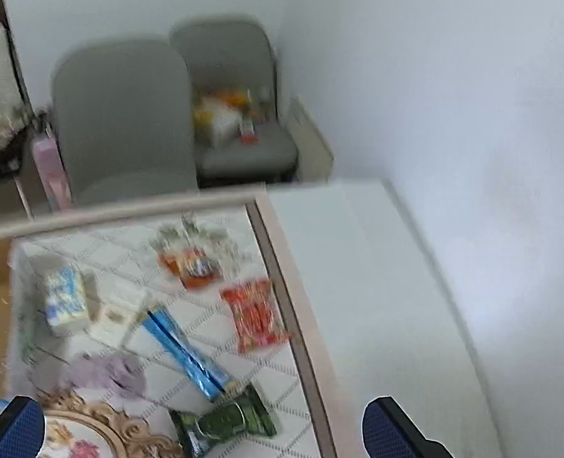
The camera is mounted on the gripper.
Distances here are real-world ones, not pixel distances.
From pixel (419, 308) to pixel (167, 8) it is 124.5 centimetres.
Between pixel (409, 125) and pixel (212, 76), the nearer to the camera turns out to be pixel (409, 125).
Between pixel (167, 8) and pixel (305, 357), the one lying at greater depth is pixel (167, 8).
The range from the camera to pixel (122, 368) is 48.6 centimetres.
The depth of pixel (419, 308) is 66.6 centimetres.
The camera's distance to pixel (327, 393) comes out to 52.8 centimetres.
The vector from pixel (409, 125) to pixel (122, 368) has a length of 73.0 centimetres.
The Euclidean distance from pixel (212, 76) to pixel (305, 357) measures 113.9 centimetres.
